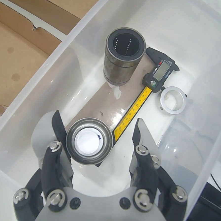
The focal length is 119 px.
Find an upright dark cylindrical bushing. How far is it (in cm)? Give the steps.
Position in the image: (123, 57)
Endpoints: (105, 47), (137, 64)
Size in pixels = sqrt((137 - 105)^2 + (64 - 47)^2) = 36 px
Real size ≈ 4.6 cm
Depth = focal length * real size / size in pixels = 119 * 4.6 / 36 = 15.2 cm
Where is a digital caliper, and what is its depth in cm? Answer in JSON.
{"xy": [159, 72], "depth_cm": 20.4}
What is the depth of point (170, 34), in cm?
20.8
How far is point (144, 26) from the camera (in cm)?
22.2
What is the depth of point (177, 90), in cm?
20.3
